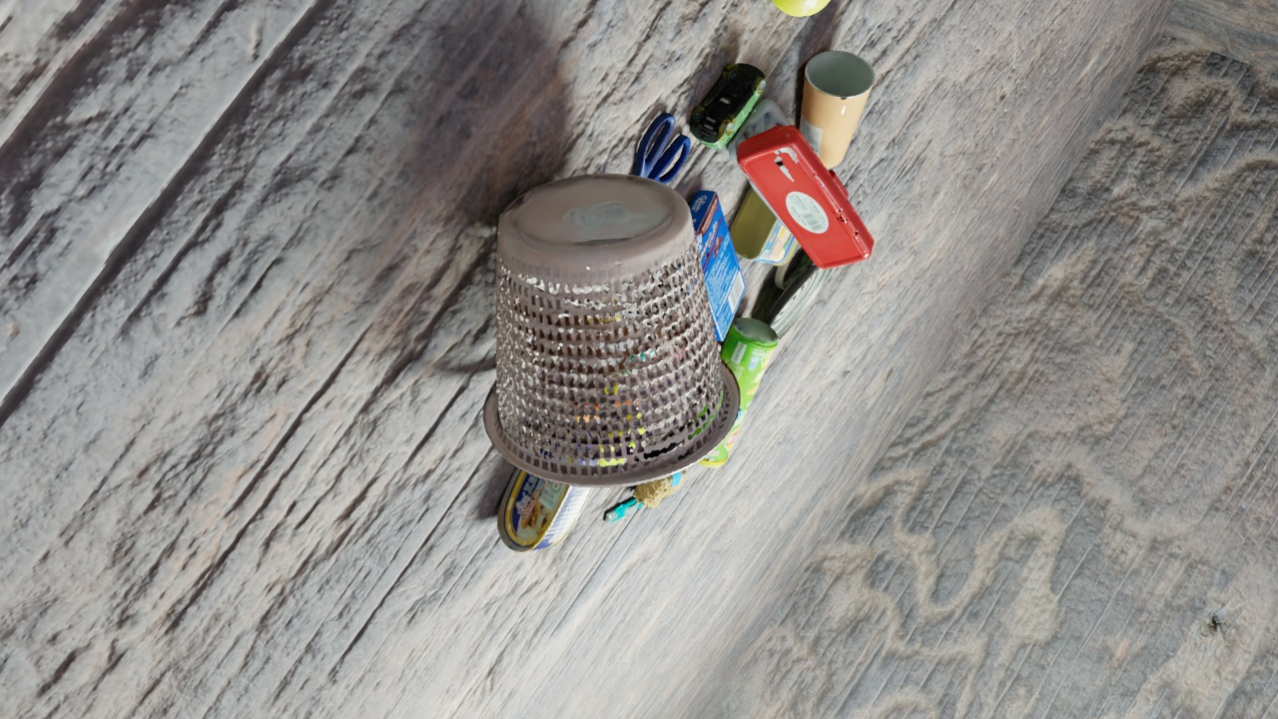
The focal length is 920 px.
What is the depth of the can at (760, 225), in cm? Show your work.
Opposite edges: (741, 201), (791, 258)
Real size ≈ 9.2 cm
Size in the image = √((791 - 741)² + (258 - 201)²) = 76 px
Depth = focal length × real size / size in the image = 920 × 9.2 / 76 = 111.4 cm
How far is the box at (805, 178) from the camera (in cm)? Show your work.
Opposite edges: (760, 100), (850, 264)
Real size ≈ 20.9 cm
Size in the image = √((850 - 760)² + (264 - 100)²) = 187 px
Depth = focal length × real size / size in the image = 920 × 20.9 / 187 = 102.8 cm
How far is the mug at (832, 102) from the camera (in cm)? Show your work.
Opposite edges: (861, 57), (821, 162)
Real size ≈ 13.1 cm
Size in the image = √((861 - 821)² + (162 - 57)²) = 112 px
Depth = focal length × real size / size in the image = 920 × 13.1 / 112 = 107.6 cm
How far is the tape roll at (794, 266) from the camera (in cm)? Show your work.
Opposite edges: (774, 285), (806, 254)
Real size ≈ 6.4 cm
Size in the image = √((806 - 774)² + (285 - 254)²) = 45 px
Depth = focal length × real size / size in the image = 920 × 6.4 / 45 = 130.8 cm
